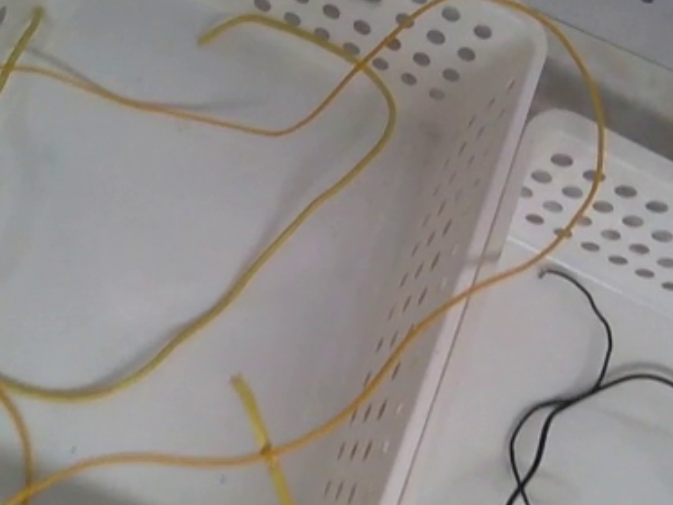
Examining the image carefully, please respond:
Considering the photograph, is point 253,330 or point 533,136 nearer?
point 533,136

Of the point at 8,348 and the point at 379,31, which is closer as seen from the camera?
the point at 8,348

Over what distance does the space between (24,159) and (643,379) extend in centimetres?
29.4

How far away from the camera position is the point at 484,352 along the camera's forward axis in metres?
0.32

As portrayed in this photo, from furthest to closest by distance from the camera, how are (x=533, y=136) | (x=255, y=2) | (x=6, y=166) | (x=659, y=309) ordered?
(x=659, y=309), (x=255, y=2), (x=6, y=166), (x=533, y=136)

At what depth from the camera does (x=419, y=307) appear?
25.9 cm

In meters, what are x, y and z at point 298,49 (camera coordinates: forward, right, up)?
(0.327, -0.017, 0.093)

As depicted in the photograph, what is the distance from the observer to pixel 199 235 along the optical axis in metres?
0.30

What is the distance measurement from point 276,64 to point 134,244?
0.11 m

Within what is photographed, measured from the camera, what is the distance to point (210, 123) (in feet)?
1.04

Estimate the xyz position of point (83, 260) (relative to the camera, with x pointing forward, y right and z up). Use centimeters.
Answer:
(28.8, -10.2, -0.3)

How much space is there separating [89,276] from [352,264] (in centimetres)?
11.0

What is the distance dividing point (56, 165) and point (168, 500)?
0.14 metres

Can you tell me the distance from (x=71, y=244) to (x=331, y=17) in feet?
0.48

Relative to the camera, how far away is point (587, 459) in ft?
1.03

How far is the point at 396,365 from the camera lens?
0.837 feet

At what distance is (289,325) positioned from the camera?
0.984ft

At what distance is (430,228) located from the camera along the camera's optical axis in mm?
294

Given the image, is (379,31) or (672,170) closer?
(672,170)

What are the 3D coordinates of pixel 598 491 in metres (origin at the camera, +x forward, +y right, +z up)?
(0.312, 0.116, -0.106)

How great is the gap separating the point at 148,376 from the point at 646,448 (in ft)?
0.74

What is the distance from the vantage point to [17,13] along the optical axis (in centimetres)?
29.7

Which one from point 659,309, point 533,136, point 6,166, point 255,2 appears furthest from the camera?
point 659,309
